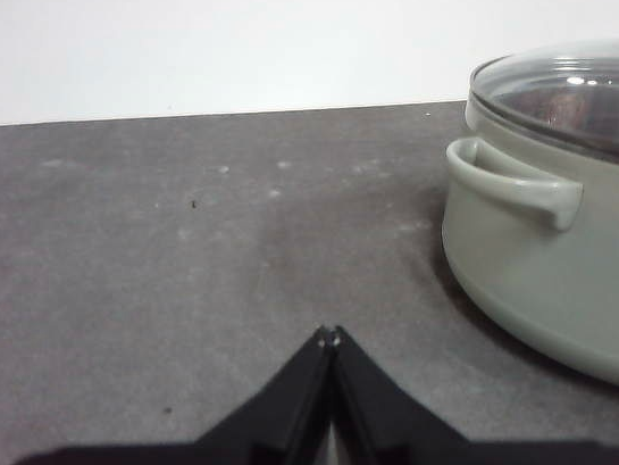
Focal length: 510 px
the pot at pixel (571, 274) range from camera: 25.0 cm
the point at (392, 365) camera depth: 30.6 cm
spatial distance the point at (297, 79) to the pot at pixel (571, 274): 56.6 cm
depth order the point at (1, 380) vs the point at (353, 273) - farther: the point at (353, 273)
